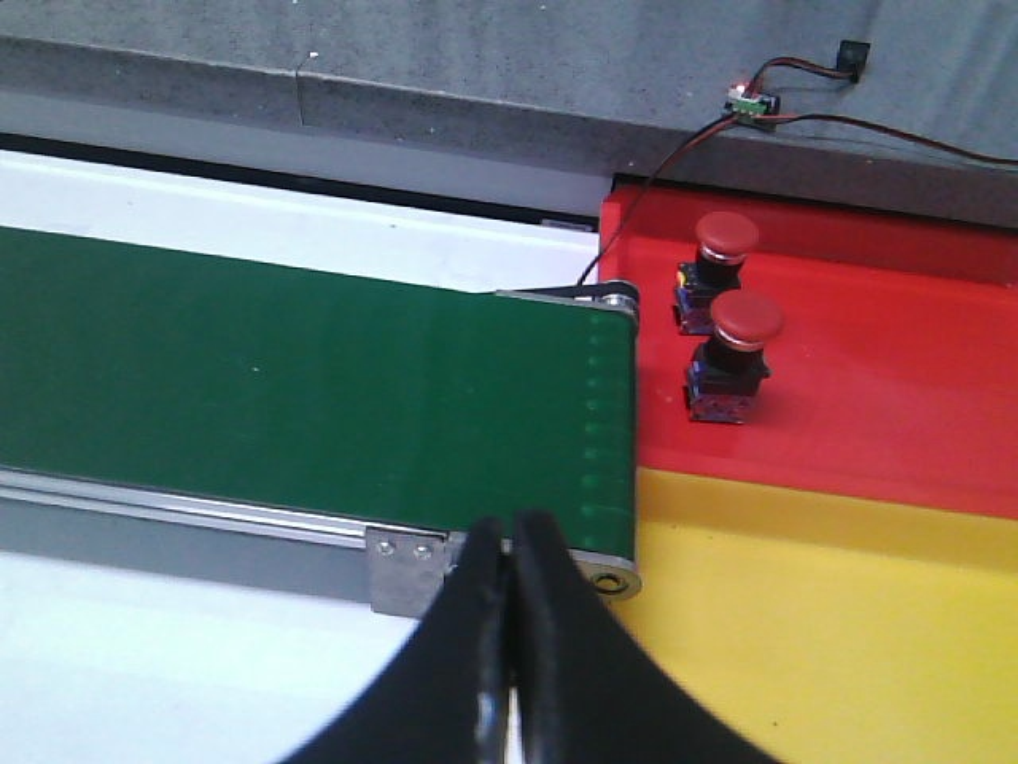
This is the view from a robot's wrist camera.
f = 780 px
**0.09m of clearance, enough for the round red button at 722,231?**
yep

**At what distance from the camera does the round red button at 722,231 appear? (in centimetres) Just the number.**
46.6

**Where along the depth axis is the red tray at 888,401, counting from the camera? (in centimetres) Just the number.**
48.2

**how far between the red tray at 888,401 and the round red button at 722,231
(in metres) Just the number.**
0.147

